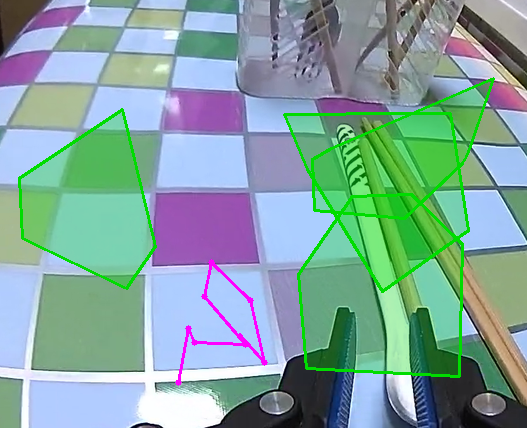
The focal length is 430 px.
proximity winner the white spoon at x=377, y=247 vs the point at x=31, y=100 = The white spoon at x=377, y=247.
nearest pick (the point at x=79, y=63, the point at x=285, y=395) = The point at x=285, y=395.
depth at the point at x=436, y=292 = 18.4 cm.
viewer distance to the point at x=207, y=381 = 14.9 cm.
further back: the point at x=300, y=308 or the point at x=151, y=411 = The point at x=300, y=308.
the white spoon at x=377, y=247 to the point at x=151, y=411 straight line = 12.1 cm.
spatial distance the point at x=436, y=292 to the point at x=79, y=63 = 27.9 cm.
